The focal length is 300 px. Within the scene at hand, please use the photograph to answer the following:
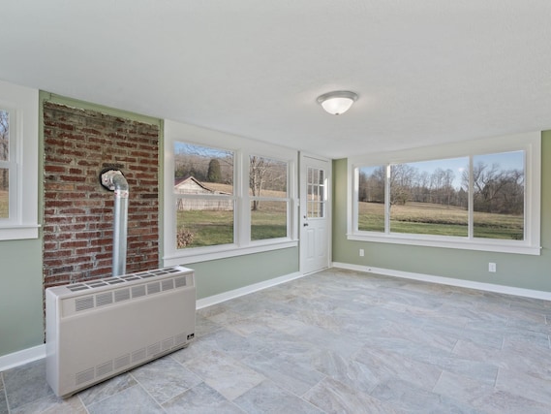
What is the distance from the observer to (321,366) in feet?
7.67

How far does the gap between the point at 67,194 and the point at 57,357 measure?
1412mm

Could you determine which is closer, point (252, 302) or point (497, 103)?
point (497, 103)

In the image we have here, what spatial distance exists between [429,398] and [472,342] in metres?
1.10

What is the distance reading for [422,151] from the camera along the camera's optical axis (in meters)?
4.81

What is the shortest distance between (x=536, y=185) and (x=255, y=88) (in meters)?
3.93

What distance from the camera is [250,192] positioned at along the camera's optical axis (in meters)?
4.48

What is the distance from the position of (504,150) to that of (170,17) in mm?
4512

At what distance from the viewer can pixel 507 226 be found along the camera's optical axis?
4172 mm

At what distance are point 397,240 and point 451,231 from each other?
880mm

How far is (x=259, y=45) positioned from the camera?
1.84 metres

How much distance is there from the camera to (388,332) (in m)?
2.94

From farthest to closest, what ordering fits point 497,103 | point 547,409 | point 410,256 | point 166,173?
point 410,256 → point 166,173 → point 497,103 → point 547,409

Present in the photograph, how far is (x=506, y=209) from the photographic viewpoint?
418 centimetres

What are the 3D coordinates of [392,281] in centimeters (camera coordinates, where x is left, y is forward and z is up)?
(-194, 480, -123)

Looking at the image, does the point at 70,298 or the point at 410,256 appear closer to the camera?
the point at 70,298

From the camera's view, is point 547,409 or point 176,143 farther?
point 176,143

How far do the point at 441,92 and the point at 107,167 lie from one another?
3193 mm

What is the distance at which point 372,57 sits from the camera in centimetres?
195

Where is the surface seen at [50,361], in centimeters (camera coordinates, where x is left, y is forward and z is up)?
(153, 209, -105)

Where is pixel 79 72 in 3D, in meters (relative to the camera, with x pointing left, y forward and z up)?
(1.45, 2.27, 1.00)

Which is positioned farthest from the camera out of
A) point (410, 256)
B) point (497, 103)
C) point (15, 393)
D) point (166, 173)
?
point (410, 256)

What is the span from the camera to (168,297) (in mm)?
2557
